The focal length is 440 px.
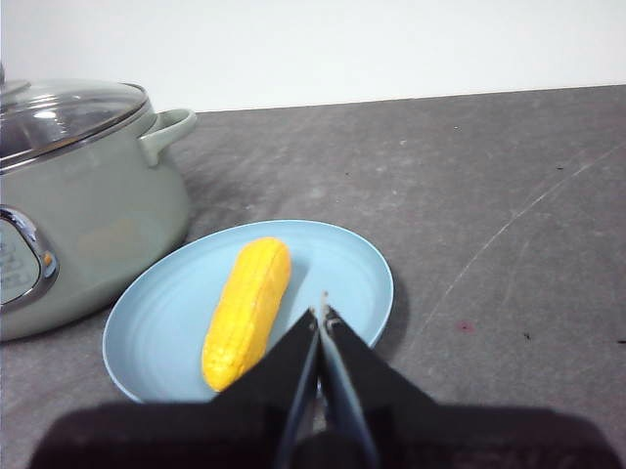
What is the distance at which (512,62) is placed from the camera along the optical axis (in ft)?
2.22

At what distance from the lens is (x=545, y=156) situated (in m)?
0.49

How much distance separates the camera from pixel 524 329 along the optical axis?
0.29 meters

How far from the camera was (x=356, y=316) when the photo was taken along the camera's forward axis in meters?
0.31

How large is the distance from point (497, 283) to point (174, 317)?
0.799 ft

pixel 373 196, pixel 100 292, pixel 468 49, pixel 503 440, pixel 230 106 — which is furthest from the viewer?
pixel 230 106

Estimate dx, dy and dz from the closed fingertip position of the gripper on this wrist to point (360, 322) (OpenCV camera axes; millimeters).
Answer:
(27, 36, 171)

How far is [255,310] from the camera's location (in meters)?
0.28

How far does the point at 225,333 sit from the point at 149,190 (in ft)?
0.50

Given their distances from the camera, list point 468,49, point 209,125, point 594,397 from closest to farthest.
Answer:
point 594,397
point 468,49
point 209,125

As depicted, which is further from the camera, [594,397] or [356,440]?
[594,397]

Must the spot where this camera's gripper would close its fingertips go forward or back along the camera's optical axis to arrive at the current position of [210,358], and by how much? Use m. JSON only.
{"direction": "forward", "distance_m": 0.127}

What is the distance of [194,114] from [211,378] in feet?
0.73

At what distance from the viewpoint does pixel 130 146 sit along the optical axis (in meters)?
0.34

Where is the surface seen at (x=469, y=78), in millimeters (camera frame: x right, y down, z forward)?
(237, -246, 705)

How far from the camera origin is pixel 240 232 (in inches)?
15.75

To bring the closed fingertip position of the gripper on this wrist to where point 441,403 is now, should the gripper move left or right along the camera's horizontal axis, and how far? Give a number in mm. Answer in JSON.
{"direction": "right", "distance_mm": 68}

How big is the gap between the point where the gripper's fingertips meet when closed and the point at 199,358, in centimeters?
19.2

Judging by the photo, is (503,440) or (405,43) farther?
(405,43)

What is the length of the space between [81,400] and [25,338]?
100 millimetres

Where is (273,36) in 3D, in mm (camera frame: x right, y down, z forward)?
(-80, -333, 748)

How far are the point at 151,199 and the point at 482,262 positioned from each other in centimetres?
27.0

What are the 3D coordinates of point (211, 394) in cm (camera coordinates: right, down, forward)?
(-6.6, 9.8, 26.9)

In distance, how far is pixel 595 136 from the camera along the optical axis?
0.52 m

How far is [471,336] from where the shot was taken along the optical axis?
0.29m

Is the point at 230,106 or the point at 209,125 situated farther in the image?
the point at 230,106
